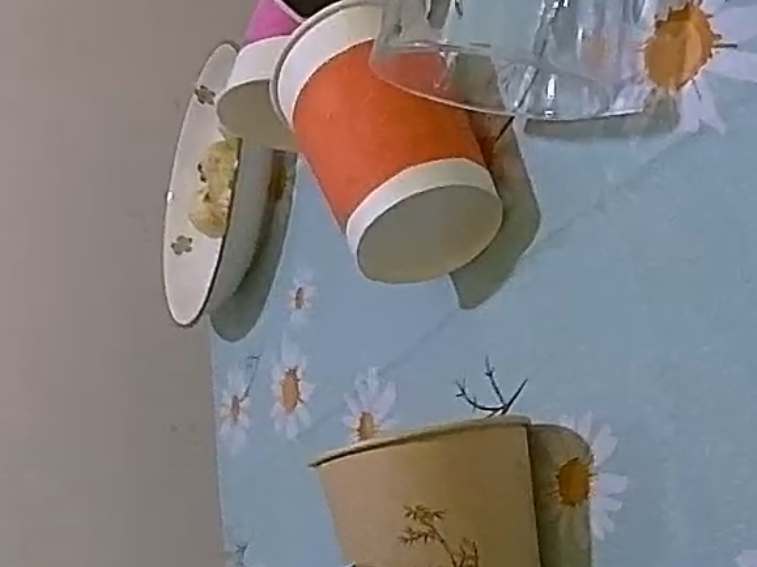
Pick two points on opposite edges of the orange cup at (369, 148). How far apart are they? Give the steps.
True span ≈ 5.4 cm
Opposite edges: (315, 177), (451, 107)
Span in pixels = √((451 − 315)² + (177 − 107)²) = 153 px
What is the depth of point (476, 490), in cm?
22.3
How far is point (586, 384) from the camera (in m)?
0.24
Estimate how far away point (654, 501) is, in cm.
21.8
